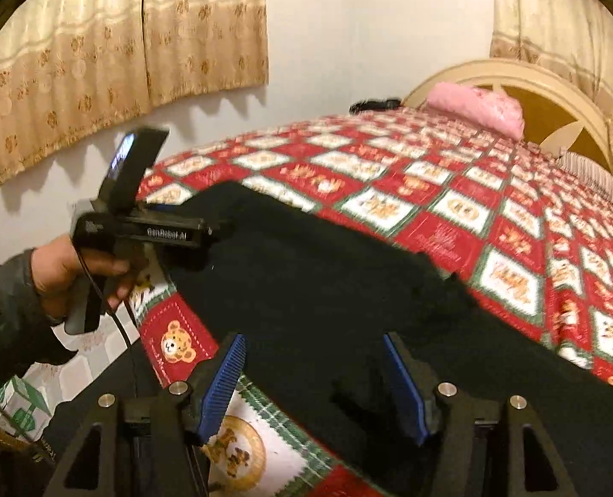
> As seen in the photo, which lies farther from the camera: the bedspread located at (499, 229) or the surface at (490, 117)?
surface at (490, 117)
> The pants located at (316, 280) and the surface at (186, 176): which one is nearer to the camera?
pants located at (316, 280)
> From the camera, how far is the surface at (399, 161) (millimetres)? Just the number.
464
